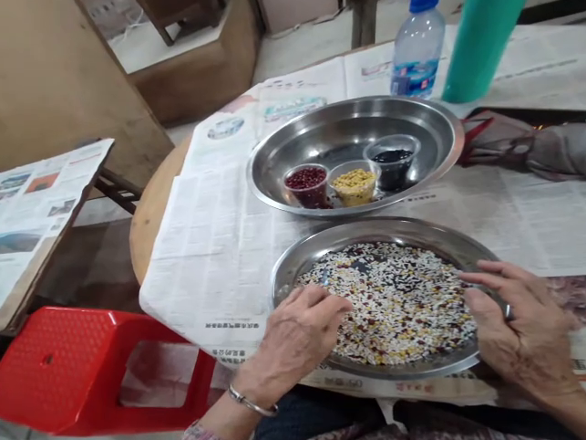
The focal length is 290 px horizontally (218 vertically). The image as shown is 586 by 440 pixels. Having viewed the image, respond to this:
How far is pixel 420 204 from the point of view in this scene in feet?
1.473

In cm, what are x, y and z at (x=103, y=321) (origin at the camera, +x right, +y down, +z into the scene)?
(-39.2, 27.7, 51.1)

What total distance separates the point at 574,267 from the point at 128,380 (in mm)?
1181

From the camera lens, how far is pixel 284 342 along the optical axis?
0.843ft

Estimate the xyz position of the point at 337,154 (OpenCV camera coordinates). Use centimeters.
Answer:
(6.8, -13.8, 55.1)

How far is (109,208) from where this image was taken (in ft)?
5.567

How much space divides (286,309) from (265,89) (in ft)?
2.343

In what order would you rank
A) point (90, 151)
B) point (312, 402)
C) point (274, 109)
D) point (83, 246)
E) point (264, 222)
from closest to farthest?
point (312, 402), point (264, 222), point (274, 109), point (90, 151), point (83, 246)

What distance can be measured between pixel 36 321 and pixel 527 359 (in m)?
0.860

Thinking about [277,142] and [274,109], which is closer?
[277,142]

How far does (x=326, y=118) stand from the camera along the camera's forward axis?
47.7 centimetres

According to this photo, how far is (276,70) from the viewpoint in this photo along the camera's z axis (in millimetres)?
2297

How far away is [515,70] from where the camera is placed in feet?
1.909

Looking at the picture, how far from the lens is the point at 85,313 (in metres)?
0.541

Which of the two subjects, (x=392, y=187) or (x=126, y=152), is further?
(x=126, y=152)

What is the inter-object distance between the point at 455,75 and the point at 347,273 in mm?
427

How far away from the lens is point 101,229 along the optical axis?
145.5 cm

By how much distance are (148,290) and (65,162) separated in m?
0.918

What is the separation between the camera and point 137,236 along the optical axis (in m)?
0.555

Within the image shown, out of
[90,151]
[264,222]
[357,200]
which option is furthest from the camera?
[90,151]

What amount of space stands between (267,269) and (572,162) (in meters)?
0.385

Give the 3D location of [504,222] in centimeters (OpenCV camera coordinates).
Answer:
(25.1, 1.2, 41.0)
